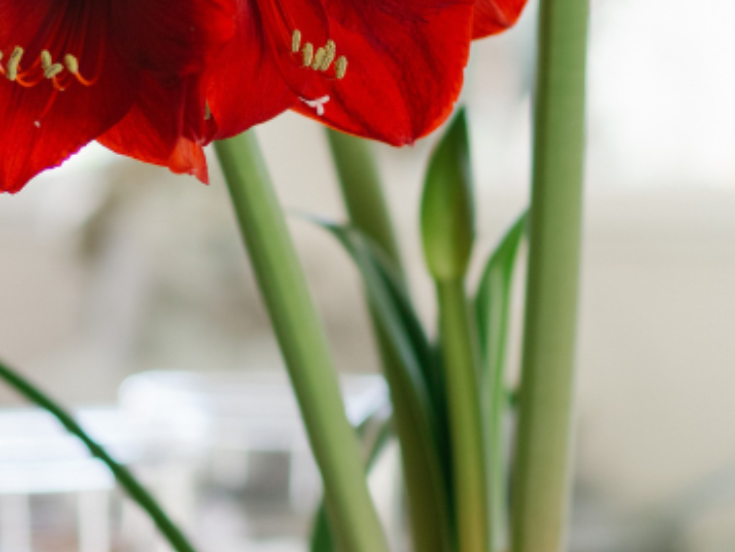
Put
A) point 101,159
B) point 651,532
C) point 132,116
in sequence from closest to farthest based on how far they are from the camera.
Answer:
1. point 132,116
2. point 651,532
3. point 101,159

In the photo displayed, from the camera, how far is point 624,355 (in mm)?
3621

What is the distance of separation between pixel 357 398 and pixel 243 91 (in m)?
0.26

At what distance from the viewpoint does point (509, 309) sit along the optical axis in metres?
0.44

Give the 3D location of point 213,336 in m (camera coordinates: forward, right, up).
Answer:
(3.01, -0.37, -0.14)

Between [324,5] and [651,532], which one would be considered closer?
[324,5]

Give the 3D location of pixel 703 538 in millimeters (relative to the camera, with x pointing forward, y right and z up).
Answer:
(3602, 957, -748)

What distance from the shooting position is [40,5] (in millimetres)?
296

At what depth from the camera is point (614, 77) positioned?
3665 millimetres

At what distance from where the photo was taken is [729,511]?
3.61 m

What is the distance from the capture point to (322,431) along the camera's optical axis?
0.36 metres

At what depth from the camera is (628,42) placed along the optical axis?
12.0ft

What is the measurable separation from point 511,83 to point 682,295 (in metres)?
0.79

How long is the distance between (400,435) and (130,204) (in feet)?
9.10

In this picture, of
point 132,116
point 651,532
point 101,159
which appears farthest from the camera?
point 101,159

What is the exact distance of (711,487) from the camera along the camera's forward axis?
360 cm

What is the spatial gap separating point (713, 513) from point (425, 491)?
338 cm

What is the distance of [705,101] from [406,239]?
1.00m

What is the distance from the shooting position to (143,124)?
0.97 ft

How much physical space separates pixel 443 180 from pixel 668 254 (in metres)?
3.35

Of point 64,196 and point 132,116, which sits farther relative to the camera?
point 64,196

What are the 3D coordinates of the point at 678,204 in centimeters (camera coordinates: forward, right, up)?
(363, 90, 21)
